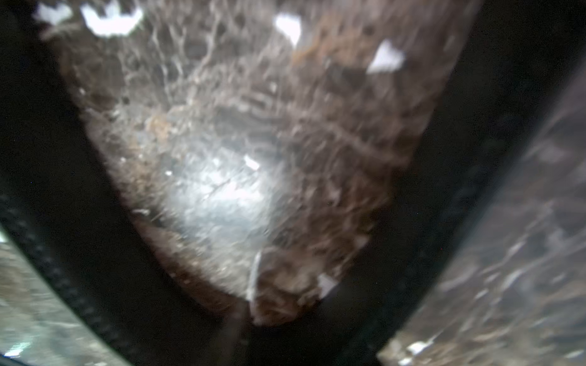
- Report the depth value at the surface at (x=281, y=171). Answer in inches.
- About 3.0 in.
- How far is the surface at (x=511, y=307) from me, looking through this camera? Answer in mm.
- About 81 mm.
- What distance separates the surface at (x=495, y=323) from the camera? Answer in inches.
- About 3.3 in.
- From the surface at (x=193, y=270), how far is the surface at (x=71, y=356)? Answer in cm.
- About 15.0 cm.
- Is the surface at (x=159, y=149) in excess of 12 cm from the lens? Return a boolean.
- False
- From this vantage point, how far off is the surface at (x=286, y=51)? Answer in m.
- About 0.063 m.
